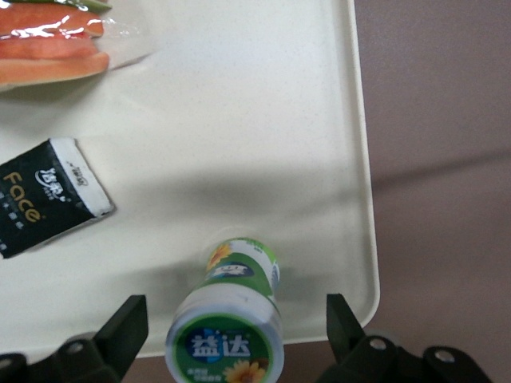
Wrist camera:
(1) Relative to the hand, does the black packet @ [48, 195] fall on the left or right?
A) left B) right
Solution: A
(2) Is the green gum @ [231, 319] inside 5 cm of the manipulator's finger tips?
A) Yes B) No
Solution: A
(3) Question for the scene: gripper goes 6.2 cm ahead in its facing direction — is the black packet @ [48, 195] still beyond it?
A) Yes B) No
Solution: B
